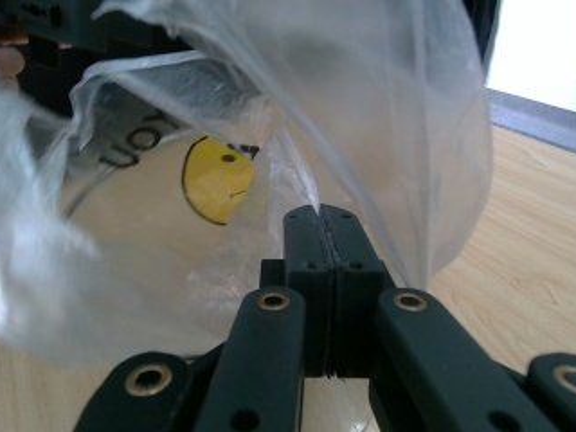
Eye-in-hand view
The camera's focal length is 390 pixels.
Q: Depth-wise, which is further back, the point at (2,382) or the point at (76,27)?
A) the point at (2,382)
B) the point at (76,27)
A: A
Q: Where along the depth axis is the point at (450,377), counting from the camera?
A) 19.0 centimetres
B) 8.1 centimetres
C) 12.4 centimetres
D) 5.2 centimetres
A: D
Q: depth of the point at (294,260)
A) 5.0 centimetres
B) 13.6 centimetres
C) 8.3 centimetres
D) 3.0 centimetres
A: C
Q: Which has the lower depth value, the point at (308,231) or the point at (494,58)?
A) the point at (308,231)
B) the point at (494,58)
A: A
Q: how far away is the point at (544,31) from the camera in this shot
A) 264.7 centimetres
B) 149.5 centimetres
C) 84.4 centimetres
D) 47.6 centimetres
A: B
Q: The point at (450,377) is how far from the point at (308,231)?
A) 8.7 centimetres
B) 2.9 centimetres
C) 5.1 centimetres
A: C
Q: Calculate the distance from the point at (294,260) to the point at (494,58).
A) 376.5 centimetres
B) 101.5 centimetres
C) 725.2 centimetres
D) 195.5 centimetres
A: D
